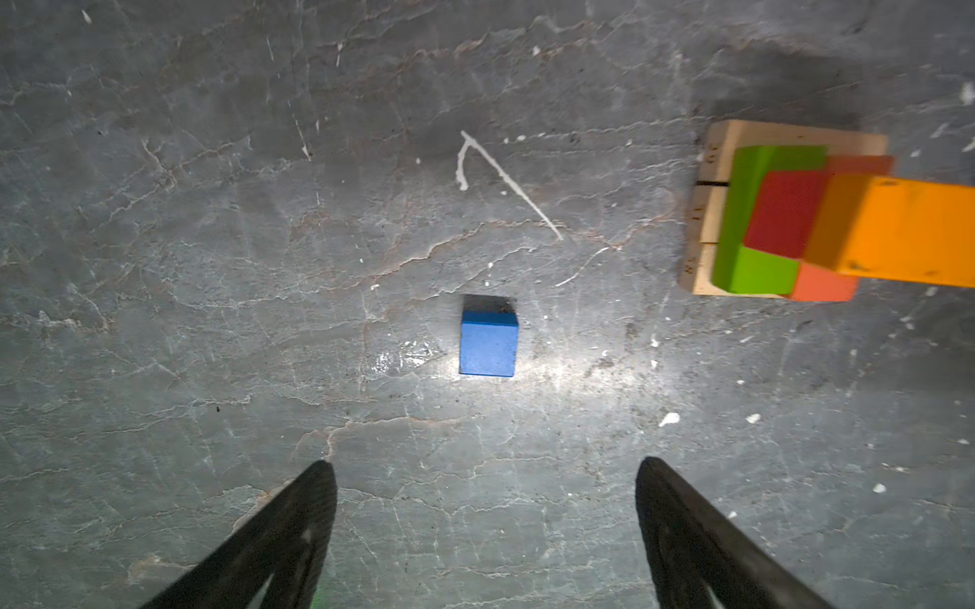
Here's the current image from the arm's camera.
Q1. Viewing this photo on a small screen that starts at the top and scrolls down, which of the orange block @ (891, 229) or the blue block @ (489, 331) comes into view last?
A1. the blue block

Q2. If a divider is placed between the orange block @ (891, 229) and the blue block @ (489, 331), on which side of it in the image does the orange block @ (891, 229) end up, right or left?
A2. right

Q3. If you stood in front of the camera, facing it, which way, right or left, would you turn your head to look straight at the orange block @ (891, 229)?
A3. left

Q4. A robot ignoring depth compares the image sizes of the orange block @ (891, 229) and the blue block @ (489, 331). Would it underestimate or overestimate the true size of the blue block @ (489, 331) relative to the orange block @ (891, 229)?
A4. underestimate

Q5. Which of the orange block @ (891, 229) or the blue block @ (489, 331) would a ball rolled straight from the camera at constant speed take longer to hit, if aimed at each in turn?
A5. the blue block

